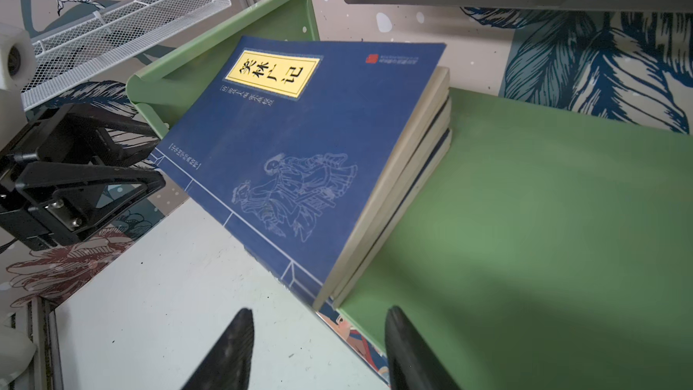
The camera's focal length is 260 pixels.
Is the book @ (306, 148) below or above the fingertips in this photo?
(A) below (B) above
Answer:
B
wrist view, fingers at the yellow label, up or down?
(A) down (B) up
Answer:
B
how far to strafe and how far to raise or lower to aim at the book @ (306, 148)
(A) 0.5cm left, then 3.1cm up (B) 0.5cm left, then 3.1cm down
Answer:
A
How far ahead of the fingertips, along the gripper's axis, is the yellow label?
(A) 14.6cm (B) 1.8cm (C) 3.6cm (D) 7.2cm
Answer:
A
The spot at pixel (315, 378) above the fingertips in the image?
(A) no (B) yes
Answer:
A
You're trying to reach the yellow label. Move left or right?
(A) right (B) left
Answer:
B
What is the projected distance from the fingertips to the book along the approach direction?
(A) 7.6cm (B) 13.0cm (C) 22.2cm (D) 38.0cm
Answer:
A
